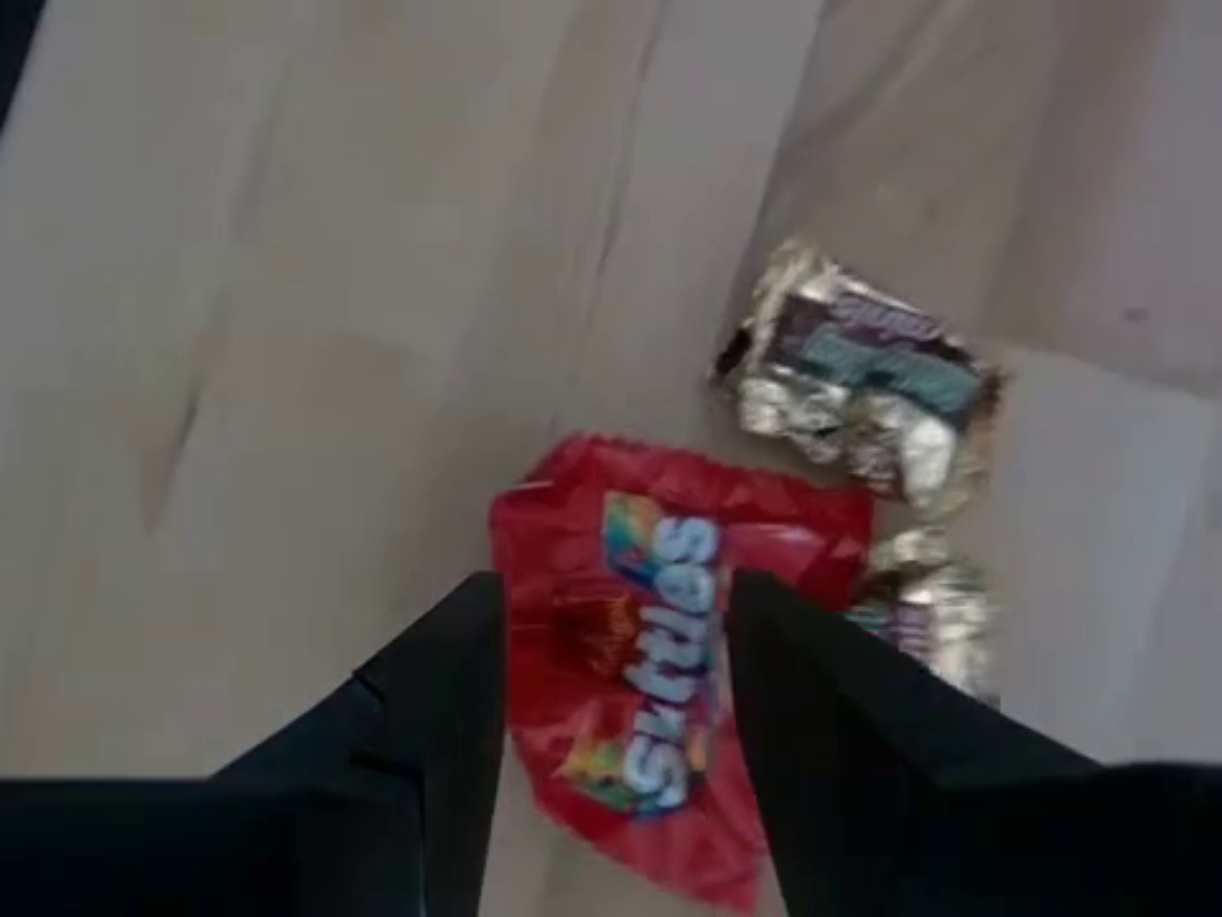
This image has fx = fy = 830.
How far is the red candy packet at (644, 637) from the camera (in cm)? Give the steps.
Physical span: about 6.9 cm
Edge pixels: (580, 837), (703, 456)
Apparent span = sqrt((703 - 580)^2 + (837 - 456)^2) = 400 px
Distance = focal length * physical span / apparent span = 830 * 6.9 / 400 = 14.3 cm
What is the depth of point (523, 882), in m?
0.154
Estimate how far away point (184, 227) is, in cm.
16.1
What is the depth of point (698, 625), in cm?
13.8
